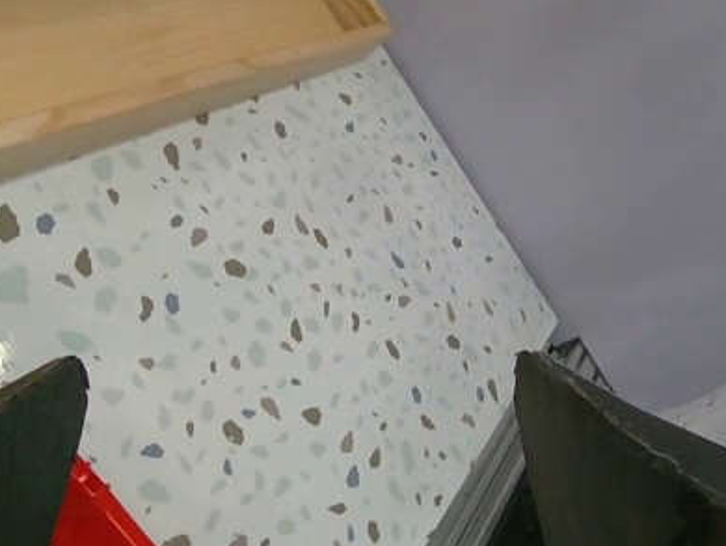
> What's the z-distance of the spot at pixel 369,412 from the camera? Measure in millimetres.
About 607 mm
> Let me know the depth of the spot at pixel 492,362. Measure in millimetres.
About 775 mm
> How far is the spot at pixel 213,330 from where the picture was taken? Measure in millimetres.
About 524 mm
